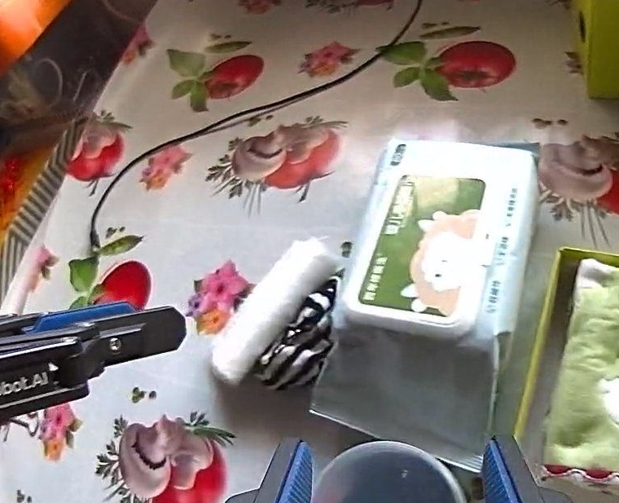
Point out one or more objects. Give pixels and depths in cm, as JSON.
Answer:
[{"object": "yellow-green cardboard tray", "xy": [564, 264], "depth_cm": 24.4}]

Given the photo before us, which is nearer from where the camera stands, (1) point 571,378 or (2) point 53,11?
(1) point 571,378

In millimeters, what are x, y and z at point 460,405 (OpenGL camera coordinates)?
(69, -71, -215)

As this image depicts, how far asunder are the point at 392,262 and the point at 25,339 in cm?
16.6

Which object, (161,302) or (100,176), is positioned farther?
(100,176)

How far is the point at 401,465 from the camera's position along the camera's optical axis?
0.195 meters

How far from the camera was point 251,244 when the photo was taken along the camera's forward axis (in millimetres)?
373

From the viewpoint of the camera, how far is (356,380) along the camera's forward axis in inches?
9.62

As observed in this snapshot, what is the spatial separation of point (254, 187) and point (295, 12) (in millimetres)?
265

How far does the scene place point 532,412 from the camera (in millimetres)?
228

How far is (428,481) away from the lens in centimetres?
18.7

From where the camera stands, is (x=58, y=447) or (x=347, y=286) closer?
(x=347, y=286)

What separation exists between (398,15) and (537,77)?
173 mm

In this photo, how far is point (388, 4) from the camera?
1.593ft

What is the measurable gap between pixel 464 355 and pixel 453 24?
1.146 ft

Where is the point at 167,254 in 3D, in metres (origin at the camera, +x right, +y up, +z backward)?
(-0.118, 0.000, -0.405)

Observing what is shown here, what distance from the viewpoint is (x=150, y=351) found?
0.654 ft

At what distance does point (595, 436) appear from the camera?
0.185 meters
